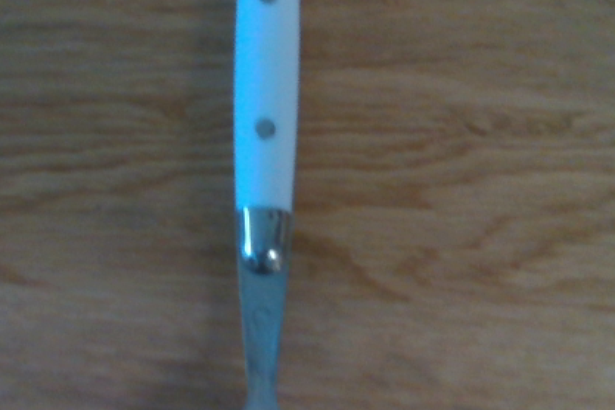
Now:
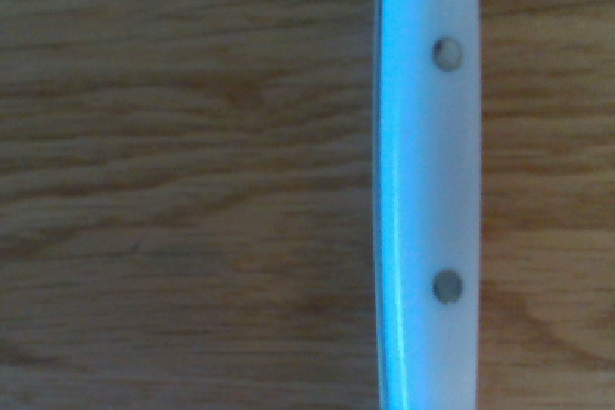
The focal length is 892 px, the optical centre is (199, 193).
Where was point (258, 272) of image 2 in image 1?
[178, 228]
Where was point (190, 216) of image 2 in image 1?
[135, 189]
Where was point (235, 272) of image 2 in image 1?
[162, 227]
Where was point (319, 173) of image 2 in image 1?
[221, 165]
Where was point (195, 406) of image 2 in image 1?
[131, 314]
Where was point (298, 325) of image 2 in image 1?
[202, 263]
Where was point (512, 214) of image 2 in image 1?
[346, 196]
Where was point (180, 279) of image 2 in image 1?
[126, 230]
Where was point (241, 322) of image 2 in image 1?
[164, 260]
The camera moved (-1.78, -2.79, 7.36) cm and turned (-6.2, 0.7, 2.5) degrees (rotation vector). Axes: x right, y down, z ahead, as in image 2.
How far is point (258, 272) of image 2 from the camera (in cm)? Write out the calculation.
Same point in image 1: (178, 228)
Lens distortion: small
Corrected for the turn = (178, 228) rotated by (6.2, -0.7, -2.5) degrees = (166, 133)
Parallax in y = 133 - 272 = -139 px
Pixels from centre = 133 - 193 = -60 px
Depth = (focal length * move down - pixels from centre * move ahead) / parallax = (892 * (-2.79) - (-60) * 7.36) / (-139) = (-2488.68 - (-441.6)) / (-139) = -2047.08 / (-139) = 14.7 cm
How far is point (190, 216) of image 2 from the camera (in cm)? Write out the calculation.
Same point in image 1: (135, 189)
Lens distortion: small
Corrected for the turn = (135, 189) rotated by (6.2, -0.7, -2.5) degrees = (121, 95)
Parallax in y = 95 - 216 = -121 px
Pixels from centre = 95 - 193 = -98 px
Depth = (focal length * move down - pixels from centre * move ahead) / parallax = (892 * (-2.79) - (-98) * 7.36) / (-121) = (-2488.68 - (-721.28)) / (-121) = -1767.4 / (-121) = 14.6 cm
